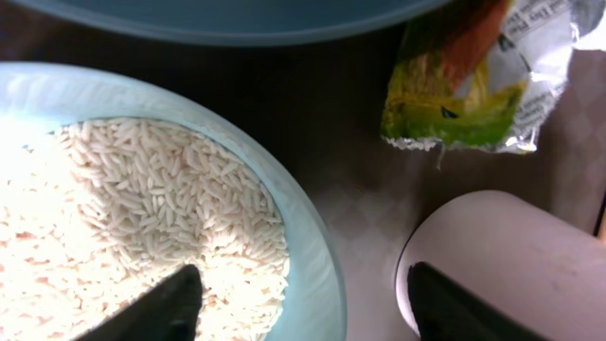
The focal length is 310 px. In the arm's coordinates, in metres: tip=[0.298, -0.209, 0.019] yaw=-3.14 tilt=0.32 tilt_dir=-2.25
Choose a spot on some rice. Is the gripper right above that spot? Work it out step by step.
Rice: pixel (133, 202)
Going straight down, the gripper lands at: (296, 263)
Error right in the picture ≈ -0.049 m
Error up in the picture ≈ 0.024 m
Picture right, in the arm's axes = (cos(yaw), sin(yaw)) = (cos(-3.14), sin(-3.14)) = (-1.000, -0.002)
Picture up, in the arm's axes = (-sin(yaw), cos(yaw)) = (0.002, -1.000)
Move = error right × picture right + error up × picture up = -0.049 × (-1.000, -0.002) + 0.024 × (0.002, -1.000) = (0.049, -0.024) m
New position = tip + move = (0.298, -0.209) + (0.049, -0.024) = (0.347, -0.233) m
Length of the move = √(0.049² + (-0.024)²) = 0.055 m
Lined up (within 0.02 m)? 0.055 ≥ 0.02, so no
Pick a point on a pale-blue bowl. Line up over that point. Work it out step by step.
Pale-blue bowl: pixel (53, 95)
Going straight down, the gripper lands at: (296, 263)
Error right in the picture ≈ -0.064 m
Error up in the picture ≈ 0.055 m
Picture right, in the arm's axes = (cos(yaw), sin(yaw)) = (cos(-3.14), sin(-3.14)) = (-1.000, -0.002)
Picture up, in the arm's axes = (-sin(yaw), cos(yaw)) = (0.002, -1.000)
Move = error right × picture right + error up × picture up = -0.064 × (-1.000, -0.002) + 0.055 × (0.002, -1.000) = (0.064, -0.055) m
New position = tip + move = (0.298, -0.209) + (0.064, -0.055) = (0.362, -0.264) m
Length of the move = √(0.064² + (-0.055)²) = 0.084 m
Lined up already (within 0.02 m)? 0.084 ≥ 0.02, so no
